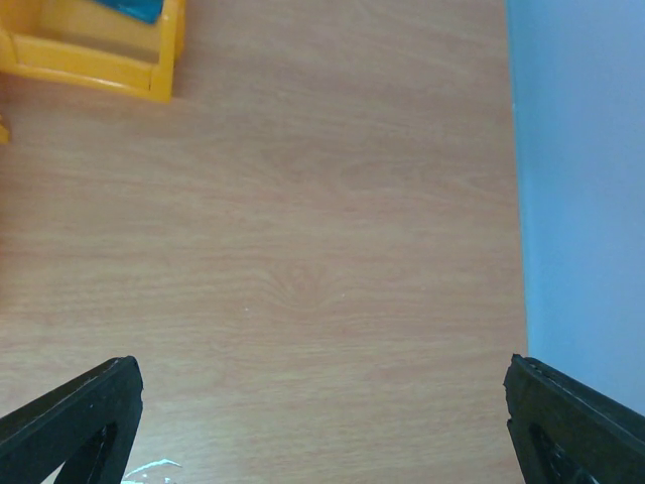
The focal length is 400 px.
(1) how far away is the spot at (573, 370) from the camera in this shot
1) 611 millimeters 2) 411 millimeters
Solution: 2
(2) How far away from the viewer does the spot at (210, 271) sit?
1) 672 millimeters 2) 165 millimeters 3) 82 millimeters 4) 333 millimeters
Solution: 4
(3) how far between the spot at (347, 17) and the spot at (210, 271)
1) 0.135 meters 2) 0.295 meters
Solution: 2
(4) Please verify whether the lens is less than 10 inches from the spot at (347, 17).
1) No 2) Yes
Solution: 1
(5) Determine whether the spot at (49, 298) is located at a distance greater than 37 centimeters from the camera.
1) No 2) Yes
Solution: 1
